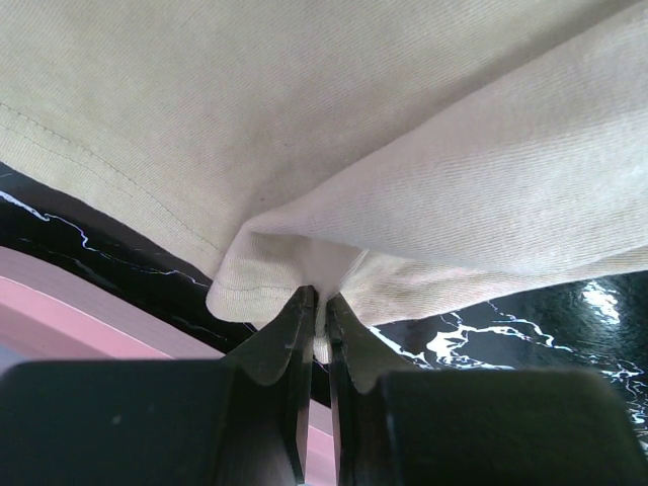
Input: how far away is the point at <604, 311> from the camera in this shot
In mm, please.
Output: 134mm
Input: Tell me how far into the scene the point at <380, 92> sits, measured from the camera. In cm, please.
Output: 10.0cm
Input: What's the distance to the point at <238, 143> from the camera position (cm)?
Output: 12.6cm
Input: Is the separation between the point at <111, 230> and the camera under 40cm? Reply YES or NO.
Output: YES
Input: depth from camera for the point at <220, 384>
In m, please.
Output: 0.040m
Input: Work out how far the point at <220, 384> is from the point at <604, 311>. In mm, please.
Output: 143mm
